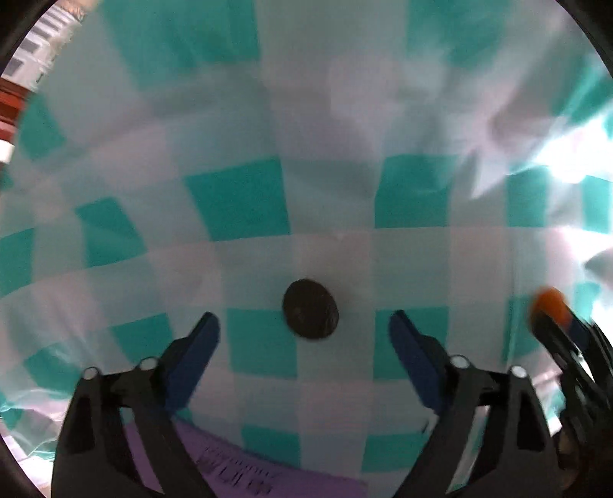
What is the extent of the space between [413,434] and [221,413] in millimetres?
174

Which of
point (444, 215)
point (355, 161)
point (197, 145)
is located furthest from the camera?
point (444, 215)

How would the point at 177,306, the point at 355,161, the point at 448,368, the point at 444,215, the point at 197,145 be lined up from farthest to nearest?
1. the point at 177,306
2. the point at 444,215
3. the point at 355,161
4. the point at 197,145
5. the point at 448,368

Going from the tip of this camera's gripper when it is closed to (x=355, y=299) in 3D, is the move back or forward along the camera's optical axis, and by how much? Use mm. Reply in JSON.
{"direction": "forward", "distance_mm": 27}

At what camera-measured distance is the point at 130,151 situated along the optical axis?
0.084 meters

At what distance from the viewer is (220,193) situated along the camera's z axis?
0.402ft

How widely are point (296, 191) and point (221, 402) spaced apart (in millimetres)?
190

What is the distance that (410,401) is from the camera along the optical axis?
0.145m

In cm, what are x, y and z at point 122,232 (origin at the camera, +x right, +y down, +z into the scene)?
(-13.0, -1.5, 13.1)

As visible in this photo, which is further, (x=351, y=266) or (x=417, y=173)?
(x=351, y=266)

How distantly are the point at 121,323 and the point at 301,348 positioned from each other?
0.479ft

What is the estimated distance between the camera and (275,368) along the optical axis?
0.166m

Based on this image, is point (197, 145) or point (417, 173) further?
point (417, 173)

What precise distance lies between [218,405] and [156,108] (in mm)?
227

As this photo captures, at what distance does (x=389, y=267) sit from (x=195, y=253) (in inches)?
5.38

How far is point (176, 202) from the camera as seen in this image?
4.76 inches

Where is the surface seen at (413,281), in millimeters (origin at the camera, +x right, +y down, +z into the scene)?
(74, 20, 150)

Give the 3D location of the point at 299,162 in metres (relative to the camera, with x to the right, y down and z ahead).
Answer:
(-0.003, -0.045, 0.112)

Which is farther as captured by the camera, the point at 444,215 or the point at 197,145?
the point at 444,215

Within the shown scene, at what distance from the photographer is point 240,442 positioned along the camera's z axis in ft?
0.556

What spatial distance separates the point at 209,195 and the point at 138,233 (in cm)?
6.7

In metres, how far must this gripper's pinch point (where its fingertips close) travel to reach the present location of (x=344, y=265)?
0.046

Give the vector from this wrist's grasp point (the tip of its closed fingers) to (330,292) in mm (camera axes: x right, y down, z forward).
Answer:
(18, -7, 29)

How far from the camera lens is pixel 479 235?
0.460 feet

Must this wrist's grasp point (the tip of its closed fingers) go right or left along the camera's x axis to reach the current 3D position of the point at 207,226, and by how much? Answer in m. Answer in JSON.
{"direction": "left", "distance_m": 0.063}

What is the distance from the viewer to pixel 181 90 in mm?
66

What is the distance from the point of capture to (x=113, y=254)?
0.138 metres
